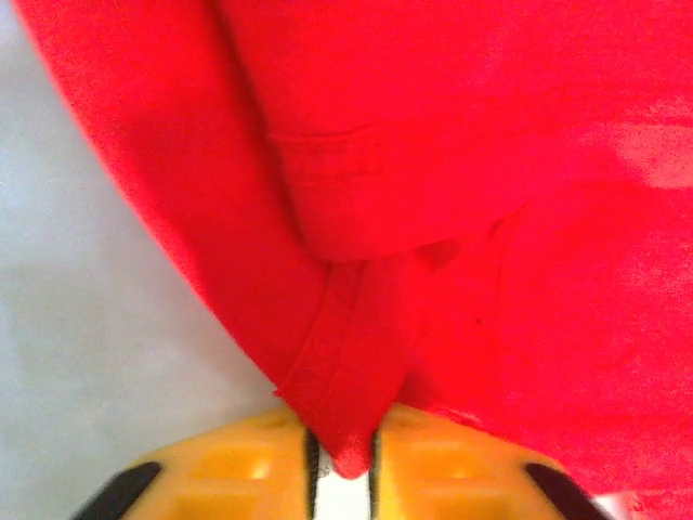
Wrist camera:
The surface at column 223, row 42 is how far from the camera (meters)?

0.073

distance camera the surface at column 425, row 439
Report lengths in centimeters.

7.2

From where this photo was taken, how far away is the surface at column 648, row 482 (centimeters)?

10.9

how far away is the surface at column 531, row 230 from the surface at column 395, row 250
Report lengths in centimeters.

3.1

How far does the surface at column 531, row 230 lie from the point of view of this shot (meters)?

0.091

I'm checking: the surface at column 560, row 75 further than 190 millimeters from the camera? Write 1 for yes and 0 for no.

0

